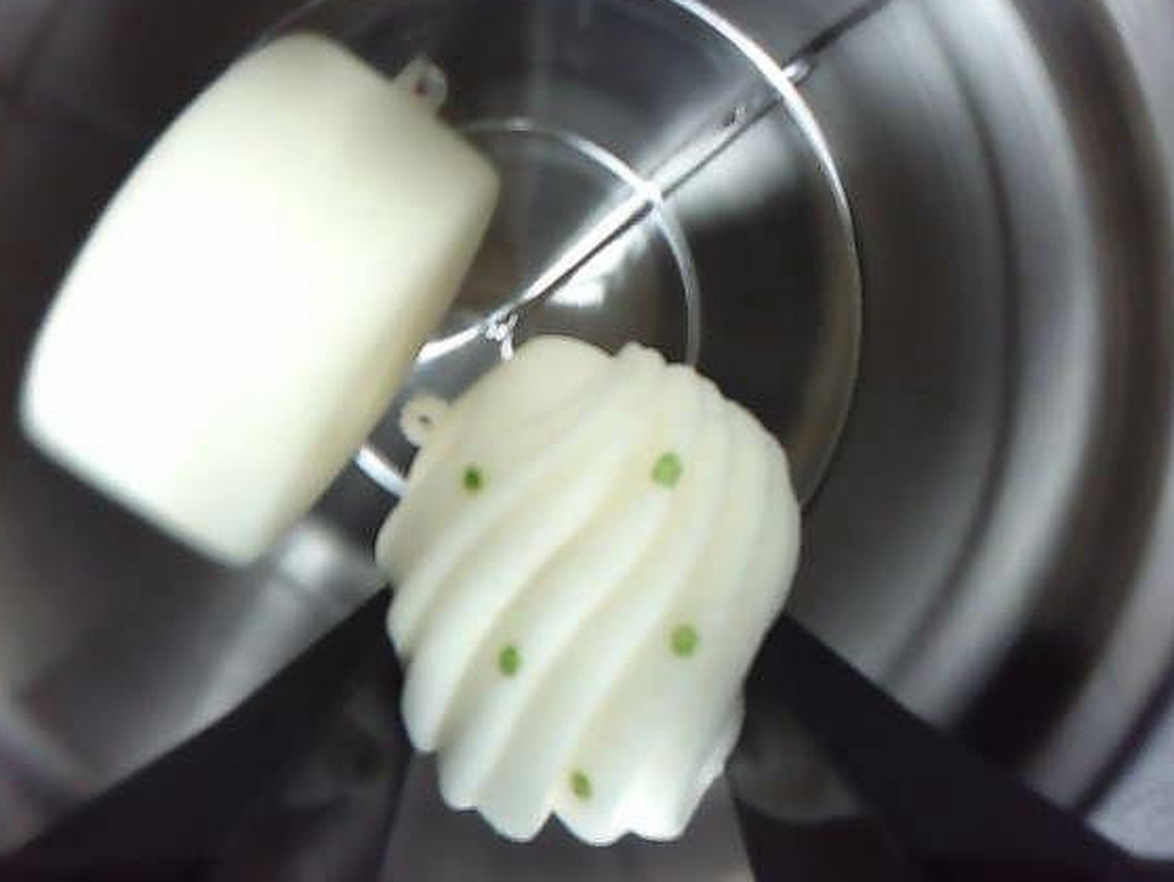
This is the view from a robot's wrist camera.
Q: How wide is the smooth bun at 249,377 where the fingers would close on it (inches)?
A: 1.4 inches
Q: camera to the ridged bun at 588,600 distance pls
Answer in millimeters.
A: 96 millimeters
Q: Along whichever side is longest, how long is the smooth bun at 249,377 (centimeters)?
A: 5.7 centimeters
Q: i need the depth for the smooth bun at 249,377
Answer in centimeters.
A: 10.3 centimeters
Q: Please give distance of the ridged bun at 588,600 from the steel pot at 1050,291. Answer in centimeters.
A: 7.2 centimeters
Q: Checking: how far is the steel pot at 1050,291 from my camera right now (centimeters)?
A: 12.0 centimeters
